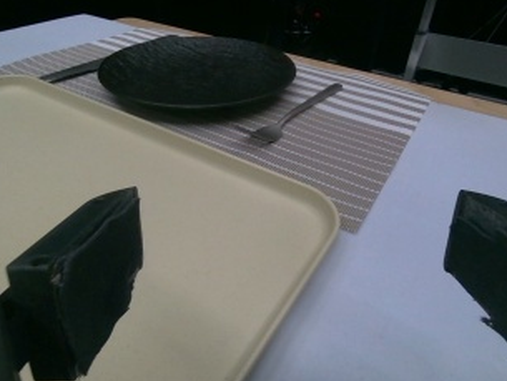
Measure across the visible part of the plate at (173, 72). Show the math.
Physical size: about 20.2 cm
Opposite edges: (98, 72), (295, 72)
Size in the image = 295 - 98 = 197 px
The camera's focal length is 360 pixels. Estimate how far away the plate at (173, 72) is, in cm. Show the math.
Distance = focal length * physical size / size in the image = 360 * 20.2 / 197 = 36.9 cm
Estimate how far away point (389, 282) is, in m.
0.201
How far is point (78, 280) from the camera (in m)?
0.064
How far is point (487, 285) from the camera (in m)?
0.081
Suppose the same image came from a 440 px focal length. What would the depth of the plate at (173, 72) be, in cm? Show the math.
Distance = focal length * physical size / size in the image = 440 * 20.2 / 197 = 45.1 cm
